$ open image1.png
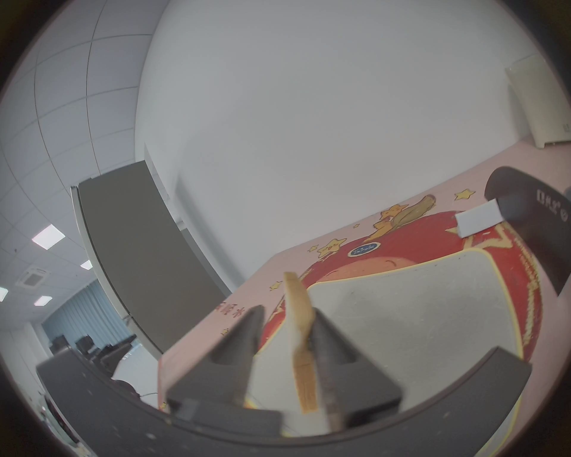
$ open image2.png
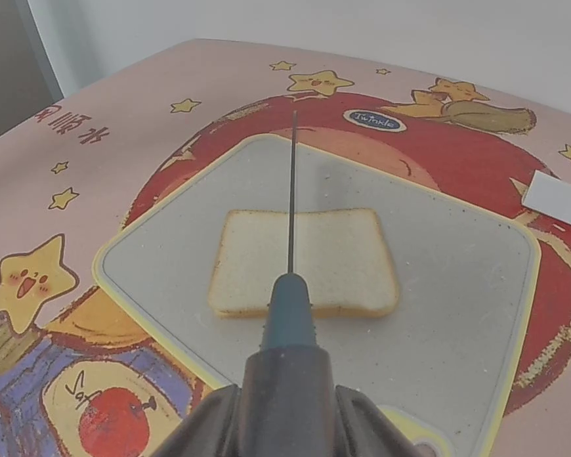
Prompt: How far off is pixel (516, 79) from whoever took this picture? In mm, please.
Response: Around 336 mm

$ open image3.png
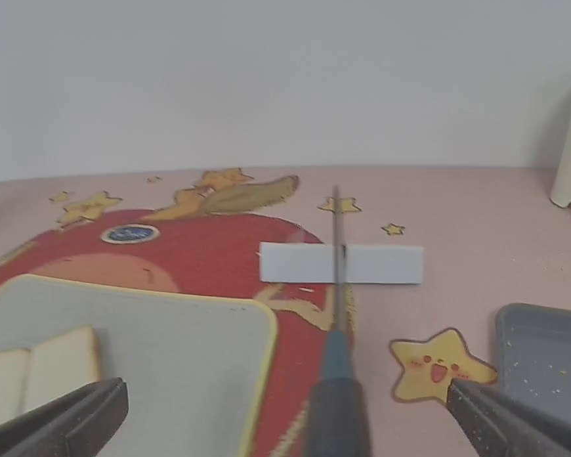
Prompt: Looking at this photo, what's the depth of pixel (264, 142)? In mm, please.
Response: Around 490 mm

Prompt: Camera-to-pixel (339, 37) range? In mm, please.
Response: Around 405 mm

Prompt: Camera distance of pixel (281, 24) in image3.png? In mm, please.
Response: Around 406 mm

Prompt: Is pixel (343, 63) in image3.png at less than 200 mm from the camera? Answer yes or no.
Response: No

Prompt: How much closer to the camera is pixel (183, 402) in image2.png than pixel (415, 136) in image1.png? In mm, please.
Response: 81 mm

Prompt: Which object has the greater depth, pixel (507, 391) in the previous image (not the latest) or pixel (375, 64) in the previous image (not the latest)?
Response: Pixel (375, 64) in the previous image (not the latest)

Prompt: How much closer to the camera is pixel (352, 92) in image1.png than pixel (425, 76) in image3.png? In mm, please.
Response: 123 mm

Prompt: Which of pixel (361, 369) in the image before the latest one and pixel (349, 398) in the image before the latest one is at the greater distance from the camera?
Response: Pixel (361, 369) in the image before the latest one

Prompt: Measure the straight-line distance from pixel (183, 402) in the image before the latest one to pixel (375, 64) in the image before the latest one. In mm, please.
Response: Around 442 mm

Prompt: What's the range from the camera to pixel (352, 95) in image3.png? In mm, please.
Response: Around 433 mm

